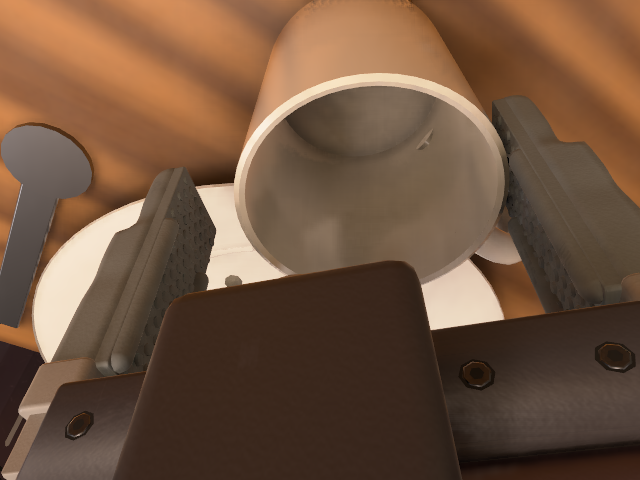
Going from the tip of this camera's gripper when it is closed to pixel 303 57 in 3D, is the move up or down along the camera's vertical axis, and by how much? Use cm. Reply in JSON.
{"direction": "up", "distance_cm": 2.8}

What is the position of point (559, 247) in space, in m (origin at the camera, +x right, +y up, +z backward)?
(0.047, -0.001, -0.096)

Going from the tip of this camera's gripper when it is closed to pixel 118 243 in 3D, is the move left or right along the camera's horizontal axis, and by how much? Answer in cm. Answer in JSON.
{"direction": "left", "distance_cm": 6.0}

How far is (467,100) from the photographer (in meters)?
0.115

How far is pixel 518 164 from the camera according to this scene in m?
0.117

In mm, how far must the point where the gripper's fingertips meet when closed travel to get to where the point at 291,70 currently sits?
38

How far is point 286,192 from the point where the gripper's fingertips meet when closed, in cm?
2.8

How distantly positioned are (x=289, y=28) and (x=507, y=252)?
0.107 meters

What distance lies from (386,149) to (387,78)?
104 millimetres

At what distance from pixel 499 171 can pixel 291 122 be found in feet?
0.340

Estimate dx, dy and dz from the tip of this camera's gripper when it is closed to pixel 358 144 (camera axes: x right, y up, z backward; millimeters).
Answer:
(10, 20, -57)

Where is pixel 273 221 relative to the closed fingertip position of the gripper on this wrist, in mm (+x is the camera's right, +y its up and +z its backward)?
(-22, -16, -3)

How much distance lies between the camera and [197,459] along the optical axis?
4.3cm

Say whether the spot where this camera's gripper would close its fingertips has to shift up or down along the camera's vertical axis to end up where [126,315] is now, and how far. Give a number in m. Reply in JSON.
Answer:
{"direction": "down", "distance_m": 0.039}

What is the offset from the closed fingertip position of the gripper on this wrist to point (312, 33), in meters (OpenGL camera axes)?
(-0.009, 0.040, 0.011)

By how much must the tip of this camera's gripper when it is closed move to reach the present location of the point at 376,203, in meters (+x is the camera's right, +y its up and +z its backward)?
(0.016, -0.008, -0.035)

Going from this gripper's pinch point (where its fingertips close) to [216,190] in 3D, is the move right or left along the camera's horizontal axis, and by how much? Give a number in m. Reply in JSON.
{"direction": "left", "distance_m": 0.052}

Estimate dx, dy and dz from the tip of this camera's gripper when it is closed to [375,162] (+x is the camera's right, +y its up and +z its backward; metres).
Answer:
(0.018, 0.012, -0.055)

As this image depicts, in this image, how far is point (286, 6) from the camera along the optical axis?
7.15 inches

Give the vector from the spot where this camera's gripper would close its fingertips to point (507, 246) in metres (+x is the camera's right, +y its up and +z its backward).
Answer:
(0.056, -0.024, -0.004)
